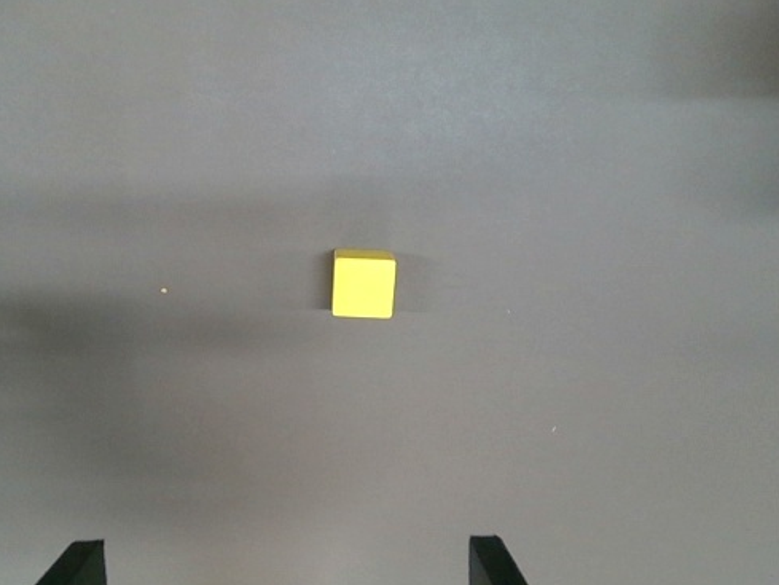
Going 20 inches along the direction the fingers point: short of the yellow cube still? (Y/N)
N
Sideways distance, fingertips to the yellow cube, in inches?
Right by 1.6 inches
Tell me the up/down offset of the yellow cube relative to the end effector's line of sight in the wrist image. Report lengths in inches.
Up by 2.4 inches
